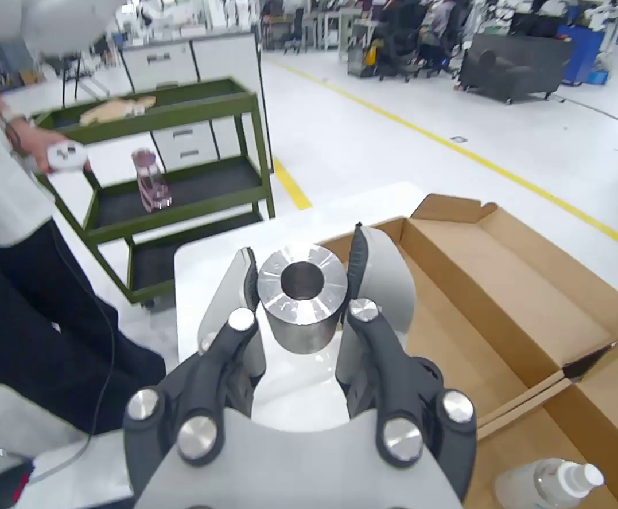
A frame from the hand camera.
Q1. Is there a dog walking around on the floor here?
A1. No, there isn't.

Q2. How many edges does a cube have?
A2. A cube has 12 edges.

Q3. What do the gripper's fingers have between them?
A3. A hollow metal cylinder

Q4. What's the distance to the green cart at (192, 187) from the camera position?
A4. The green cart at (192, 187) sits about 1108 millimeters away.

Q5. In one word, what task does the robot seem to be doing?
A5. Grasping

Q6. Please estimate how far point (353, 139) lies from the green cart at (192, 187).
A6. I'd say 1629 millimeters.

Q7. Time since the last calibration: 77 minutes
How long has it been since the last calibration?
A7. 77 minutes

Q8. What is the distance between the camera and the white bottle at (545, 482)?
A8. 201 millimeters from the camera.

